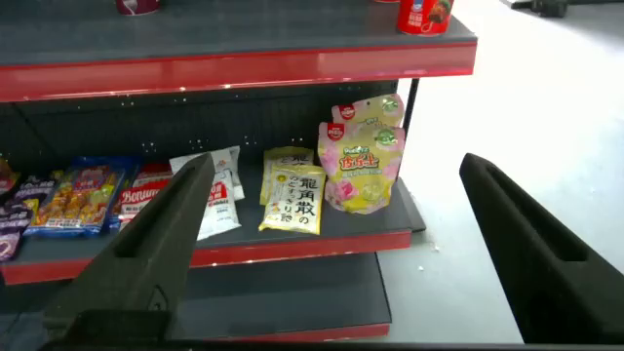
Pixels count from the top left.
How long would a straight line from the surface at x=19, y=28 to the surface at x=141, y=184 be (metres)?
~0.394 metres
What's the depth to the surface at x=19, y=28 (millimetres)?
~457 millimetres
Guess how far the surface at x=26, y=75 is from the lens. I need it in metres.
~0.371 metres
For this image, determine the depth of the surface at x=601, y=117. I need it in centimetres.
~191.4 centimetres
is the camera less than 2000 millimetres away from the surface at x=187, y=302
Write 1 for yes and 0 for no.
1
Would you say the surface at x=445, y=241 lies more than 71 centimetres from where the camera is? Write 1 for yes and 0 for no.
1
